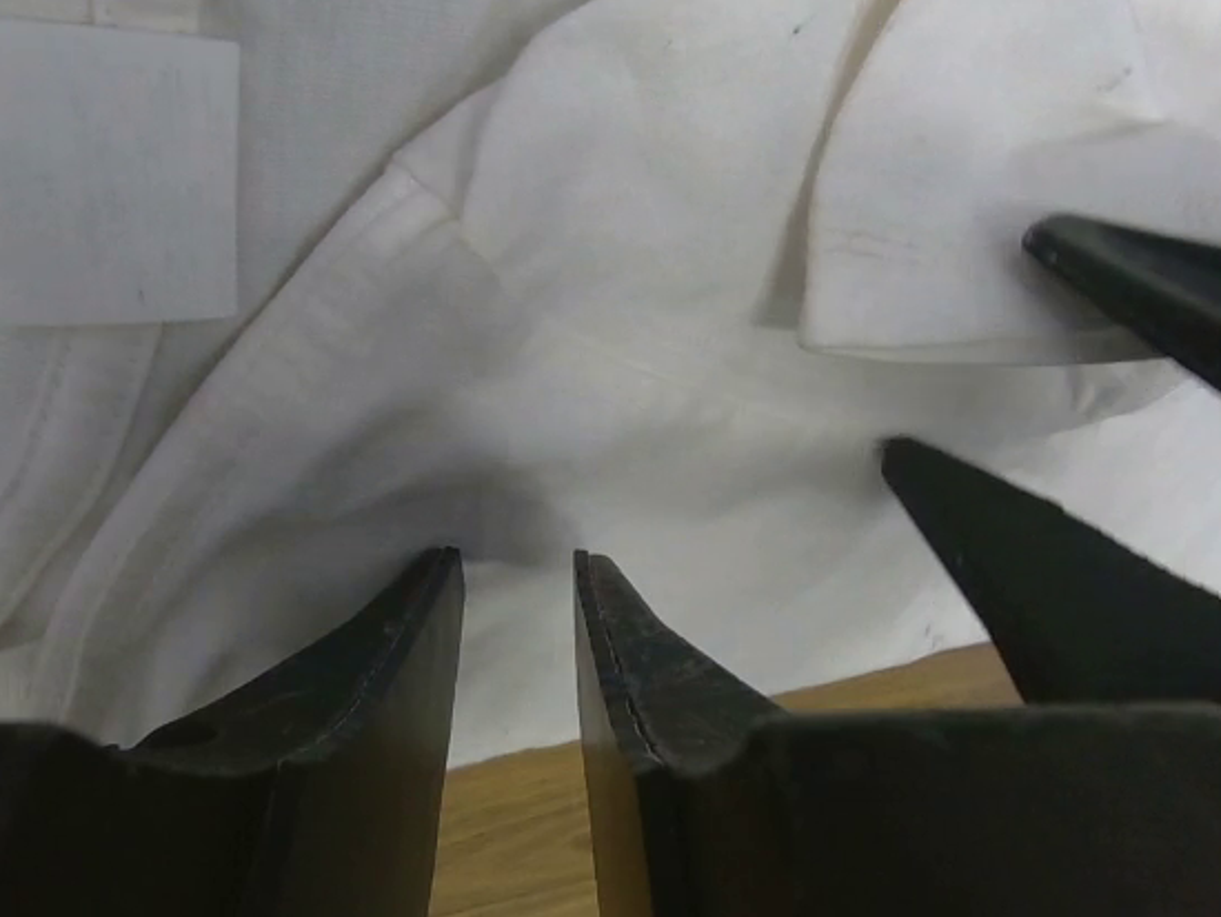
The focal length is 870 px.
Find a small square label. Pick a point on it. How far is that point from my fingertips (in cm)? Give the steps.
Where the fingertips would meet: at (515, 566), depth ≈ 14.9 cm
Small square label: at (96, 132), depth ≈ 9.1 cm
Ahead = object depth - fingertip depth = 9.1 - 14.9 = -5.8 cm
Right of the fingertips ≈ -4.2 cm
Down from the fingertips ≈ -5.2 cm
Total distance = √(ahead² + right² + down²) = √((-5.8)² + (-4.2)² + (-5.2)²) = 8.8 cm
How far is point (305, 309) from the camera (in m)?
0.110
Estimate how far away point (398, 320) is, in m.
0.116
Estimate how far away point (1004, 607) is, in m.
0.150
